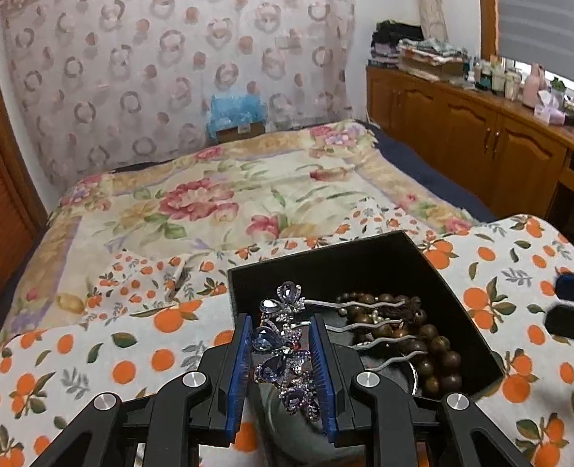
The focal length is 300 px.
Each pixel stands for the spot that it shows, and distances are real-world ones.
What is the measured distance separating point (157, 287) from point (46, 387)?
44.4 cm

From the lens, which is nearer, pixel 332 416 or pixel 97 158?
pixel 332 416

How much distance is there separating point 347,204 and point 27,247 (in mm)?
1154

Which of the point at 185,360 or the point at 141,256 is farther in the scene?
the point at 141,256

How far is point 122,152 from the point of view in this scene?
5.631 ft

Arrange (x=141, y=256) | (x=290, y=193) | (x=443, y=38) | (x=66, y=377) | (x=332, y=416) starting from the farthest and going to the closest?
(x=443, y=38), (x=290, y=193), (x=141, y=256), (x=66, y=377), (x=332, y=416)

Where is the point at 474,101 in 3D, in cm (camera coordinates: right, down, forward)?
(91.7, -66.0, 114.4)

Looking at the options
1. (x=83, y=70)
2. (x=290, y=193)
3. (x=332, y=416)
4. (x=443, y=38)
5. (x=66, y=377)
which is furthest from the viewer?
(x=443, y=38)

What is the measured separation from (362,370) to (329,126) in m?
1.39

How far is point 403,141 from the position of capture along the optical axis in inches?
71.25

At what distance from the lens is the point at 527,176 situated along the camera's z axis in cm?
97.2

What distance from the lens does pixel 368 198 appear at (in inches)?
27.99

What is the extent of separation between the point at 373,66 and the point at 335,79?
1.021 feet

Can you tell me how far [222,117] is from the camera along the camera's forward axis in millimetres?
1776

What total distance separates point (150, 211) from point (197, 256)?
399mm

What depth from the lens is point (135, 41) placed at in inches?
53.32

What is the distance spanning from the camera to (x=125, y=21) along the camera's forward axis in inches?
49.26

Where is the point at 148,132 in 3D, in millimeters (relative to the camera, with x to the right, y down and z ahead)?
(-891, -670, 1712)

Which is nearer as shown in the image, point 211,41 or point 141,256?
point 141,256

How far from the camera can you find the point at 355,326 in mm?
191

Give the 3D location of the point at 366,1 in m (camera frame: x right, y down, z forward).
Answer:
(0.563, -1.640, 1.569)

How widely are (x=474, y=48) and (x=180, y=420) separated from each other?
2134 millimetres

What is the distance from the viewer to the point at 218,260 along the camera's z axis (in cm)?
63.5
